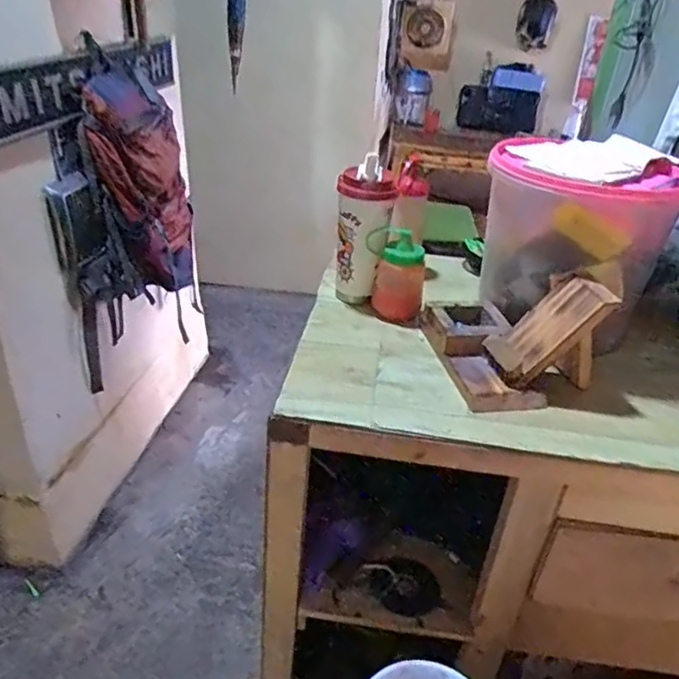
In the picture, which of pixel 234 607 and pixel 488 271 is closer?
pixel 488 271

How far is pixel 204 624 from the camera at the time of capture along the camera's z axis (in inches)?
63.19

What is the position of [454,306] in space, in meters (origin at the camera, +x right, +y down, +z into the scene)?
(0.163, -0.046, 0.850)

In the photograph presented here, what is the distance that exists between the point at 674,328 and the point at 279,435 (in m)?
0.640

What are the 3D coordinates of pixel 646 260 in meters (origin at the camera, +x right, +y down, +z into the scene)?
(0.408, -0.105, 0.796)

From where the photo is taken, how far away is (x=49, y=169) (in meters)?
1.725

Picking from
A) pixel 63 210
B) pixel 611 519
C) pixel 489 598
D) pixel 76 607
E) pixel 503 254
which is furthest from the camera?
pixel 76 607

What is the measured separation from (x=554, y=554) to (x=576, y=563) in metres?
0.029

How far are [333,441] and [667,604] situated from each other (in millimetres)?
457

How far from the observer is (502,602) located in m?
0.773

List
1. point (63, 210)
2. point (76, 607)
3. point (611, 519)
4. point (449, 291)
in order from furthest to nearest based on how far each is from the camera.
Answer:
point (76, 607)
point (63, 210)
point (449, 291)
point (611, 519)

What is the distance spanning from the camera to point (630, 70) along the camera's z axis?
133.3cm

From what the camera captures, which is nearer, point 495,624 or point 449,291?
point 495,624

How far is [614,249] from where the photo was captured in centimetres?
76.2

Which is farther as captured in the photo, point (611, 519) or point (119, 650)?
point (119, 650)

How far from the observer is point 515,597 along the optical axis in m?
0.764

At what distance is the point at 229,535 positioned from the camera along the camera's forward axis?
1.807 m

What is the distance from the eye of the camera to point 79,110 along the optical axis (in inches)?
60.36

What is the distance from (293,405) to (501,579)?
0.353 m

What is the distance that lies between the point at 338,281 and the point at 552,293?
0.317m

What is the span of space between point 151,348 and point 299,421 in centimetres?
146.2

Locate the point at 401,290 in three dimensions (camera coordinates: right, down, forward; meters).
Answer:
(0.091, -0.072, 0.886)

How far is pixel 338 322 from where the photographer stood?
88.2 cm
